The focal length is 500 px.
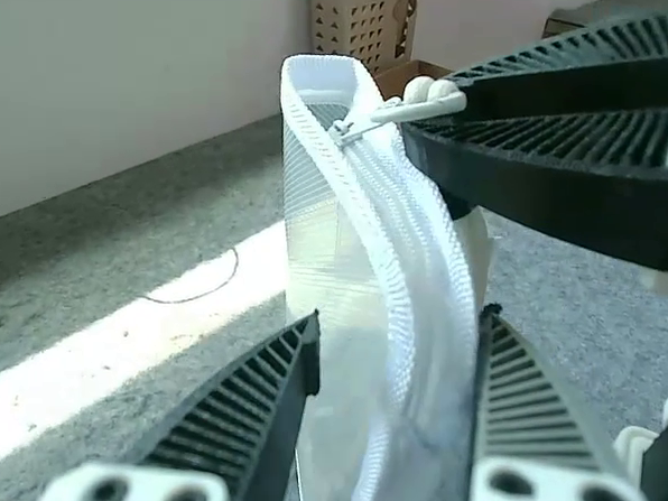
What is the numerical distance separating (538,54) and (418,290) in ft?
0.223

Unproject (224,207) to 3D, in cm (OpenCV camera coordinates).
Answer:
(-10.5, -4.1, 48.4)

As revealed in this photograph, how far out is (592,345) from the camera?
36.2cm

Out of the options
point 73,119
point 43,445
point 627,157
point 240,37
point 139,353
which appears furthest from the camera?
point 240,37

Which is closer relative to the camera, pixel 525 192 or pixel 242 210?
pixel 525 192

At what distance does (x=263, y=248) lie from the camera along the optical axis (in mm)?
437

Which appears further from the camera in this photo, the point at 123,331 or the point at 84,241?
the point at 84,241

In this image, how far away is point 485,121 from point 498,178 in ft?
0.104

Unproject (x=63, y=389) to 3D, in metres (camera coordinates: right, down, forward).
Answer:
(-0.171, 0.088, 0.320)

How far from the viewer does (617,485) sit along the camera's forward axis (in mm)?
73

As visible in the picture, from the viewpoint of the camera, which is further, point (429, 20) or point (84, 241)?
point (429, 20)

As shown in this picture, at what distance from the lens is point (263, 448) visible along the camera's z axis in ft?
0.303

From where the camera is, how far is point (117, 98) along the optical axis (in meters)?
0.490

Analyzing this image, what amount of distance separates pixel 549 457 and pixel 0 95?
484 mm

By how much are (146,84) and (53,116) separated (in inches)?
3.67

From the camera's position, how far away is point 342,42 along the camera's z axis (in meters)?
0.583

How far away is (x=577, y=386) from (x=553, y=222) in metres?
0.277

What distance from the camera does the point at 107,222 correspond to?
0.458 m

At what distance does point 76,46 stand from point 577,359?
18.70 inches

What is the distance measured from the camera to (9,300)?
14.90 inches

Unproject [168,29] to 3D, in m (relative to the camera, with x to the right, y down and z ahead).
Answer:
(-0.161, -0.214, 0.495)

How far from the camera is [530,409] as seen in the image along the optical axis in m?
0.092

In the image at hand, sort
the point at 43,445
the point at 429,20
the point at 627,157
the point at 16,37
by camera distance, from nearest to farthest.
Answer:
1. the point at 627,157
2. the point at 43,445
3. the point at 16,37
4. the point at 429,20
